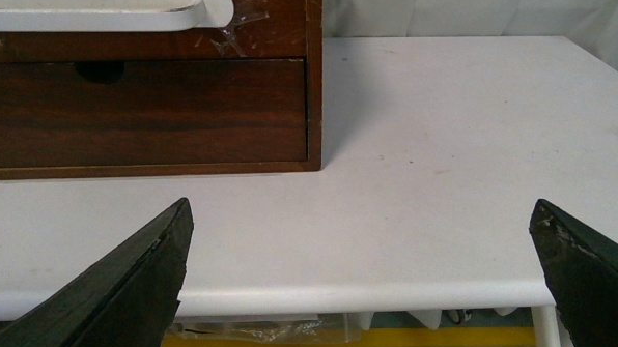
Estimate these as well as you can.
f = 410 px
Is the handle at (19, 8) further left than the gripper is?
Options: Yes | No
Yes

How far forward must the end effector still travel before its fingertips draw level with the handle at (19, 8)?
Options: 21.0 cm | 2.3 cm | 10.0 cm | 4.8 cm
21.0 cm

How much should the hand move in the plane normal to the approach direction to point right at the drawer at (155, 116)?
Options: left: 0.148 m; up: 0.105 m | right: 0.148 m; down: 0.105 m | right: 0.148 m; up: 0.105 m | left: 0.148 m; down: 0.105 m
left: 0.148 m; down: 0.105 m

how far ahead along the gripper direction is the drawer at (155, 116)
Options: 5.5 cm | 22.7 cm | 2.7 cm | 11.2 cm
22.7 cm

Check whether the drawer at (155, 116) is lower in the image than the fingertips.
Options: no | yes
no

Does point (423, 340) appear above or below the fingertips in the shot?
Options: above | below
below

